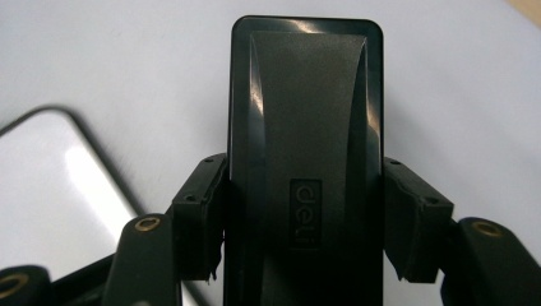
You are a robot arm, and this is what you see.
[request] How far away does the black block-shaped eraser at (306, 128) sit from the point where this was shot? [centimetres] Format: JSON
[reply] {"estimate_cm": 7.8}
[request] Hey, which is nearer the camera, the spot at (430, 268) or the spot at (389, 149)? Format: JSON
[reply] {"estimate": "spot at (430, 268)"}
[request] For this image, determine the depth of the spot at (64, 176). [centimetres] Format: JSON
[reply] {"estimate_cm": 15.0}
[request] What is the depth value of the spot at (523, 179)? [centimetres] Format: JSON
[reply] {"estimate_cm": 15.1}
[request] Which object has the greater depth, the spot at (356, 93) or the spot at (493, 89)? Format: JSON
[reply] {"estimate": "spot at (493, 89)"}
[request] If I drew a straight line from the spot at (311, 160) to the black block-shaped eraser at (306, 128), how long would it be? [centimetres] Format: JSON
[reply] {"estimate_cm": 0.9}
